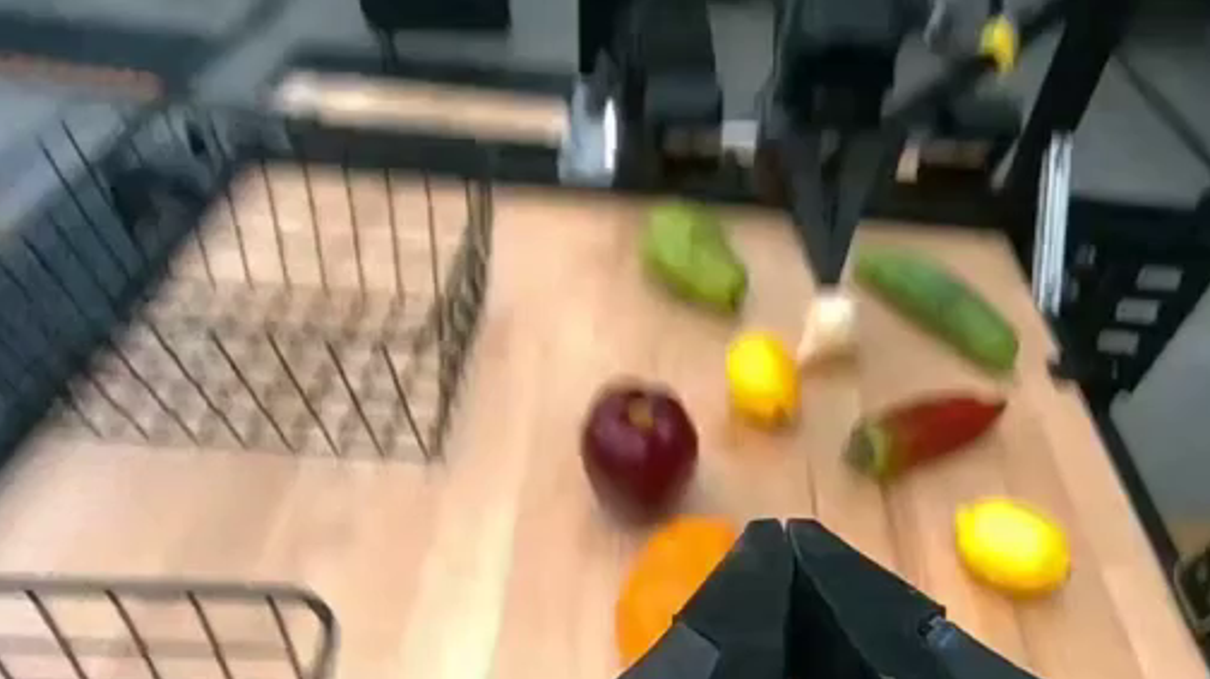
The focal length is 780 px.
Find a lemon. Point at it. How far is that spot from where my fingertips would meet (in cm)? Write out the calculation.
Where the fingertips would meet: pixel (784, 570), depth ≈ 11.0 cm
Lemon: pixel (1011, 543), depth ≈ 45.7 cm
Forward = object depth - fingertip depth = 45.7 - 11.0 = 34.7 cm
Right of the fingertips ≈ 16.7 cm
Down from the fingertips ≈ 4.5 cm
Straight-line distance = √(forward² + right² + down²) = √(34.7² + 16.7² + 4.5²) = 38.8 cm
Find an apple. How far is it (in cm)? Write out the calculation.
Pixel: (639, 430)
Edges: (639, 385), (639, 517)
Size in pixels = 517 - 385 = 132 px
Real size ≈ 7.7 cm
Distance from the camera = focal length × real size / size in pixels = 780 × 7.7 / 132 = 45.5 cm
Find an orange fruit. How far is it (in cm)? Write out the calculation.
Pixel: (683, 555)
Edges: (617, 634), (710, 518)
Size in pixels = √((710 - 617)² + (634 - 518)²) = 149 px
Real size ≈ 7.9 cm
Distance from the camera = focal length × real size / size in pixels = 780 × 7.9 / 149 = 41.4 cm
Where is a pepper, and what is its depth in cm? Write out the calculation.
Pixel: (932, 425)
Edges: (913, 402), (936, 457)
Size in pixels = √((936 - 913)² + (457 - 402)²) = 60 px
Real size ≈ 4.1 cm
Distance from the camera = focal length × real size / size in pixels = 780 × 4.1 / 60 = 53.3 cm
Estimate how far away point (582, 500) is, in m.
0.491
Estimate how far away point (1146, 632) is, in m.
0.472
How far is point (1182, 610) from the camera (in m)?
0.485
